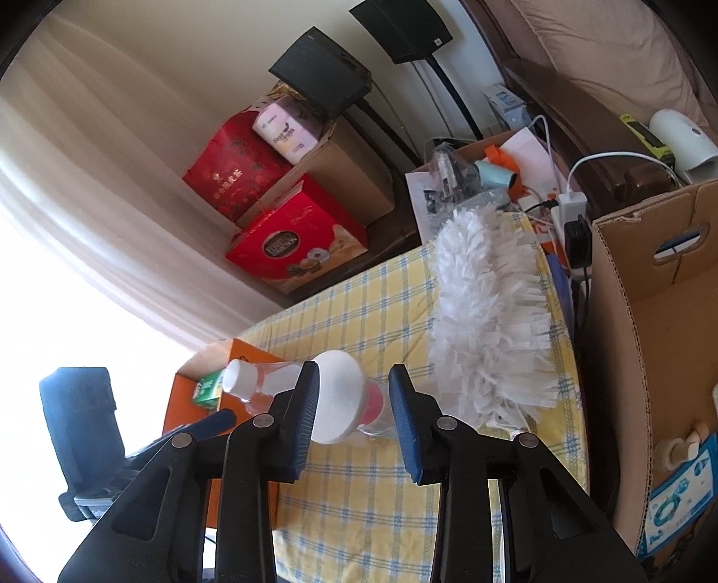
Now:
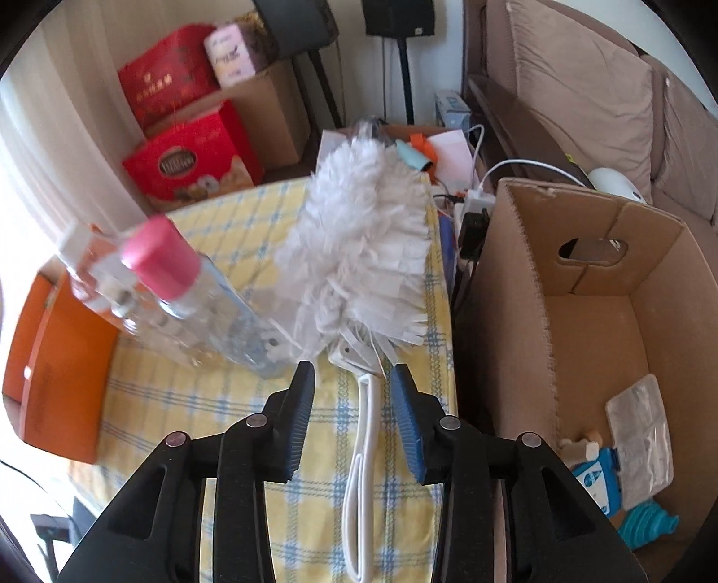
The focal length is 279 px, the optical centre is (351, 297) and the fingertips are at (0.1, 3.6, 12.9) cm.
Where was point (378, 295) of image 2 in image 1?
[518, 375]
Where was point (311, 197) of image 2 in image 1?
[439, 284]
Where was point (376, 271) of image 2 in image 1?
[513, 354]
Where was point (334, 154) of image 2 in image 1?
[443, 234]
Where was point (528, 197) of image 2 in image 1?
[617, 229]
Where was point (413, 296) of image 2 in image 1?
[544, 365]
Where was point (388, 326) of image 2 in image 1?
[530, 398]
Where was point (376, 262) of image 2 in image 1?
[511, 346]
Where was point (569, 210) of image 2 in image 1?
[654, 223]
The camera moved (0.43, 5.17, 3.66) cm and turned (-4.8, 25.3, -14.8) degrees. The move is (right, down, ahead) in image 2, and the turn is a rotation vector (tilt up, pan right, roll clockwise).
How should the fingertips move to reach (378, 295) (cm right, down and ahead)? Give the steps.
In image 1: (518, 375)
Lens distortion: too large to triangulate
Depth by eye: about 14.2 cm
Right of the camera = (x - centre x) * depth / focal length = (378 - 351) * 14.2 / 279 = 1.4 cm
Down from the camera = (y - centre y) * depth / focal length = (295 - 297) * 14.2 / 279 = -0.1 cm
Offset = (right, down, depth) - fingertips = (1.4, -0.1, 14.2) - (0.1, 3.6, 12.9) = (1.3, -3.7, 1.3) cm
Between the fingers? no
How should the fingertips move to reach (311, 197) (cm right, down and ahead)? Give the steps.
In image 1: (439, 284)
Lens distortion: too large to triangulate
Depth by eye: about 19.6 cm
Right of the camera: about -3.0 cm
Down from the camera: about -7.5 cm
Offset = (right, down, depth) - fingertips = (-3.0, -7.5, 19.6) - (0.1, 3.6, 12.9) = (-3.1, -11.1, 6.7) cm
Between the fingers? no
